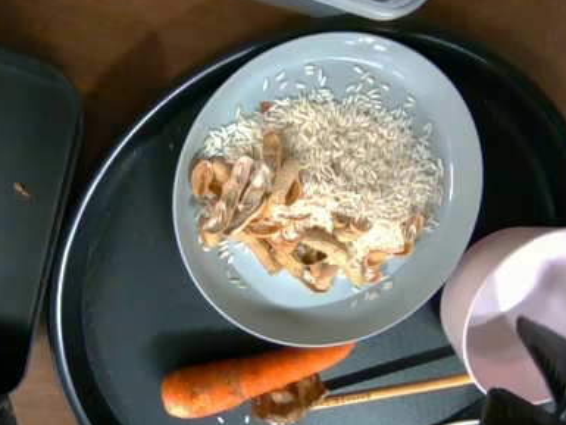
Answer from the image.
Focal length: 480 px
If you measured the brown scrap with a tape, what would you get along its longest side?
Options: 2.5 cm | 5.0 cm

5.0 cm

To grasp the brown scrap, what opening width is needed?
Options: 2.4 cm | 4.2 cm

2.4 cm

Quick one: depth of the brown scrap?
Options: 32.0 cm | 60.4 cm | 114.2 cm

32.0 cm

